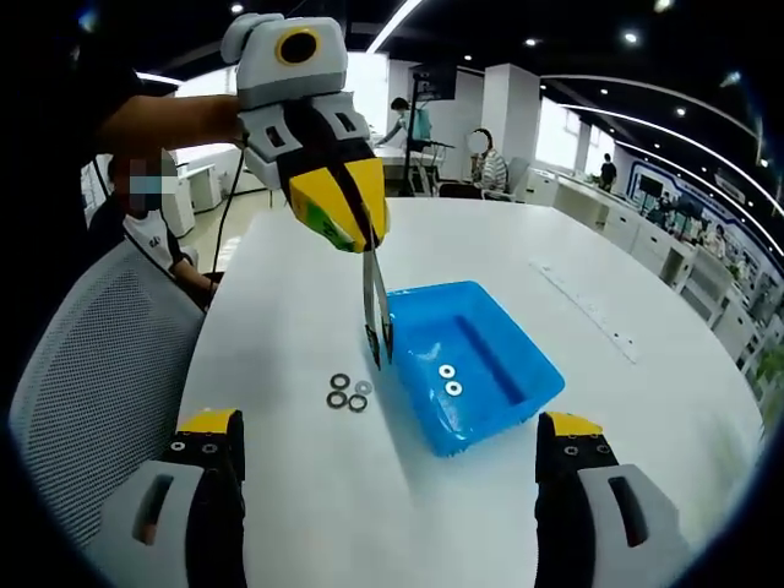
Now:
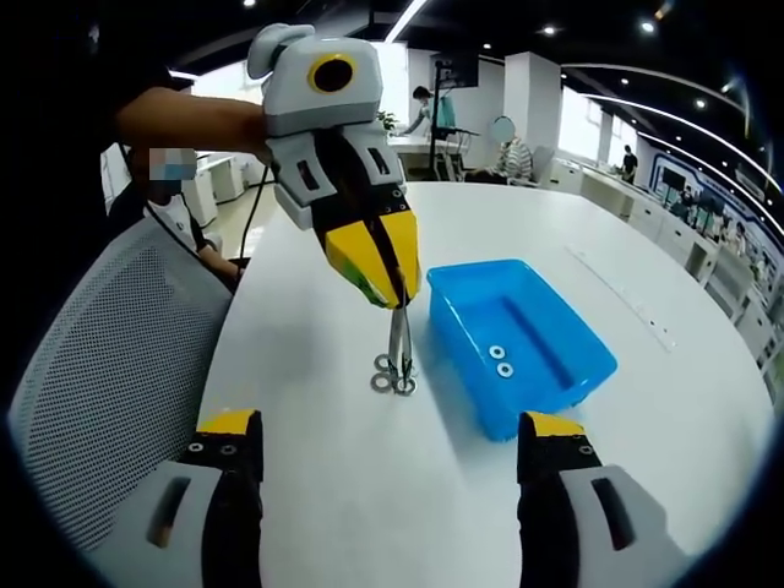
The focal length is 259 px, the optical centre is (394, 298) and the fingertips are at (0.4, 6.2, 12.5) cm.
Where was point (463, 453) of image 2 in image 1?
[411, 469]
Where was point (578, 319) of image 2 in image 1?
[527, 339]
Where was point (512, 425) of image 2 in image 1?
[451, 444]
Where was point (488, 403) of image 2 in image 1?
[433, 422]
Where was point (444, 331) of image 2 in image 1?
[395, 352]
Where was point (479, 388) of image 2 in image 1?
[426, 408]
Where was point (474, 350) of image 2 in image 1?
[424, 371]
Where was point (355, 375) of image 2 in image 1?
[313, 393]
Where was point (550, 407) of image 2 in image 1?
[500, 423]
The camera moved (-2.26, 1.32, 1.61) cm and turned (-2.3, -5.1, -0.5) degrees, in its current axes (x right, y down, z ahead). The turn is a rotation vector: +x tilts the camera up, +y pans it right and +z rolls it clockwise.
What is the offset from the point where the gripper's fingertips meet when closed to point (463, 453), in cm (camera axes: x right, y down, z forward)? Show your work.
In image 1: (411, 469)
Lens distortion: too large to triangulate
Depth: about 15.8 cm
Right of the camera: about 5.0 cm
Down from the camera: about 11.2 cm
Offset = (right, down, depth) - fingertips = (5.0, 11.2, 15.8) - (0.4, 6.2, 12.5) = (4.6, 5.0, 3.3) cm
If I closed now, would that point be between the fingertips? no
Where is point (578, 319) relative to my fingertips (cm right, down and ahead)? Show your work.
In image 1: (527, 339)
Lens distortion: too large to triangulate
Depth: about 19.3 cm
Right of the camera: about 16.9 cm
Down from the camera: about 1.9 cm
Offset = (right, down, depth) - fingertips = (16.9, 1.9, 19.3) - (0.4, 6.2, 12.5) = (16.5, -4.3, 6.8) cm
If I closed now, would that point be between the fingertips? no
